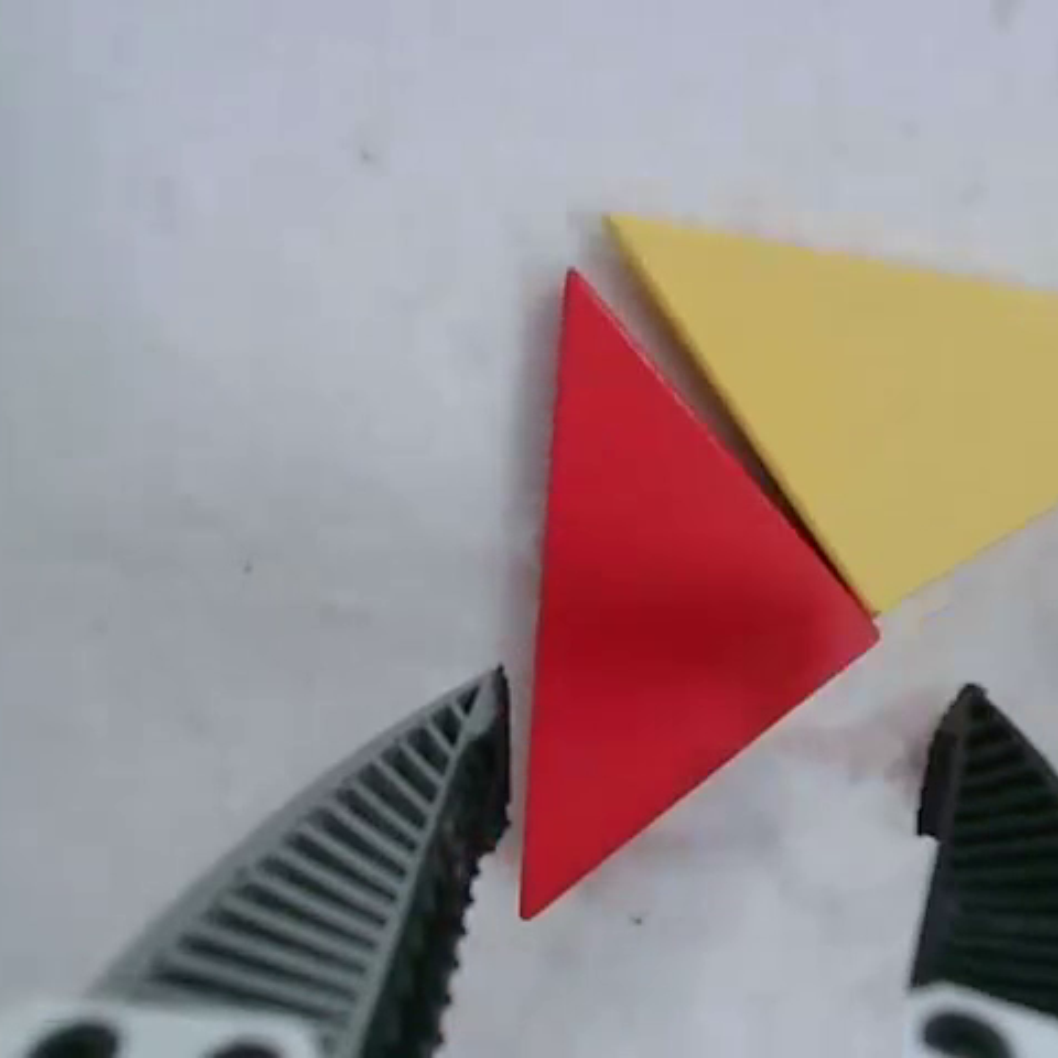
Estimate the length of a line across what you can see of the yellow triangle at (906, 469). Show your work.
Real span ≈ 4.5 cm
Opposite edges: (881, 611), (943, 273)
Span in the image = √((943 − 881)² + (611 − 273)²) = 344 px
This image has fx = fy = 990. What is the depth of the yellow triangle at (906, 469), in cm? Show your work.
Distance = focal length × real span ÷ span in the image = 990 × 4.5 ÷ 344 = 13.0 cm
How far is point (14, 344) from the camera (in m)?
0.145
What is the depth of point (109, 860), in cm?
15.6
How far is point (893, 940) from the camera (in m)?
0.154
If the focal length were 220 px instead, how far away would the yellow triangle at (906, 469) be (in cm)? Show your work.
Distance = focal length × real span ÷ span in the image = 220 × 4.5 ÷ 344 = 2.9 cm
